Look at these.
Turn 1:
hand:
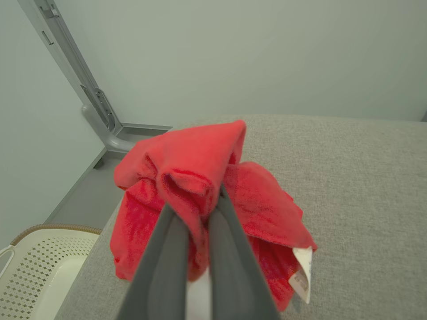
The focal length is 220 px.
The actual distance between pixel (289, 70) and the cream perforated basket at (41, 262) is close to 78.3 cm.
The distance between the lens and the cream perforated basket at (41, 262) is 50.6 cm.
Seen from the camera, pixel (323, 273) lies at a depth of 17.4 cm.
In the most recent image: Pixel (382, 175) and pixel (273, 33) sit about 39.4 cm from each other.
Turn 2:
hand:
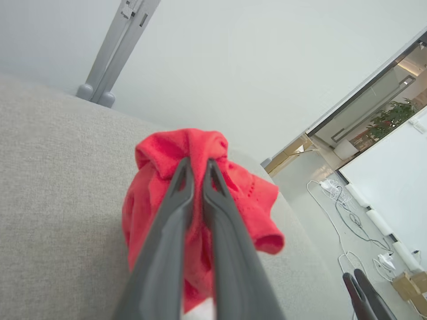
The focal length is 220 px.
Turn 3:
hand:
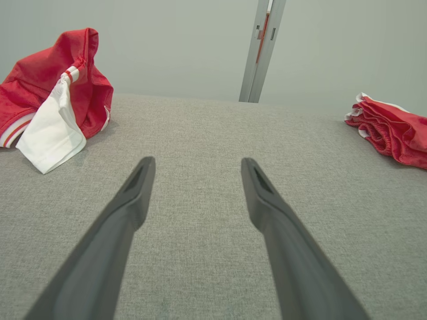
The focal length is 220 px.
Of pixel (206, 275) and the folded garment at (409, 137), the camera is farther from the folded garment at (409, 137).
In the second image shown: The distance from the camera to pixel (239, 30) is 66.8 cm.
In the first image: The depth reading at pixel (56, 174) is 58.0 cm.
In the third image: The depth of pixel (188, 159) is 28.4 cm.
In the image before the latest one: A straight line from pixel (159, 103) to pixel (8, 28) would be 44.2 cm long.
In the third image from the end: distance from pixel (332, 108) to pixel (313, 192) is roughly 43.9 cm
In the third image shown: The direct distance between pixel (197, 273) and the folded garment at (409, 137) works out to 34.6 cm.
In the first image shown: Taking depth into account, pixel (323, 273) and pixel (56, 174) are 67.3 cm apart.
